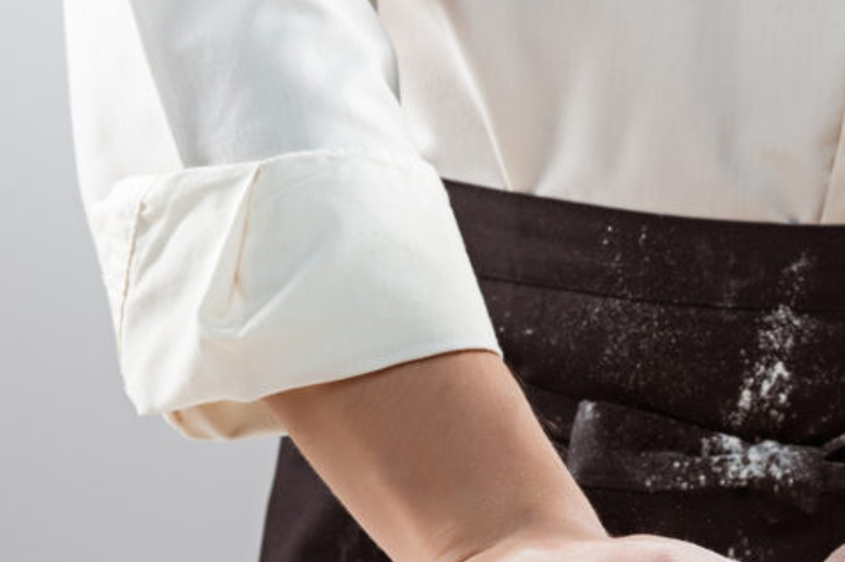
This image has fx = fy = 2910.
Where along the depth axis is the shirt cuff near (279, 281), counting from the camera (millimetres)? Roughly 979mm from the viewpoint.
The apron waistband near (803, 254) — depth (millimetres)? About 1113mm.
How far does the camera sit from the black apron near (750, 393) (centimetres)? The black apron near (750, 393) sits about 111.7cm away.
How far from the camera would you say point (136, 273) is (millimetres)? The depth is 1026mm.
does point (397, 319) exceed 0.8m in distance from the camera Yes
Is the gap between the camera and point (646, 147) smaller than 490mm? No
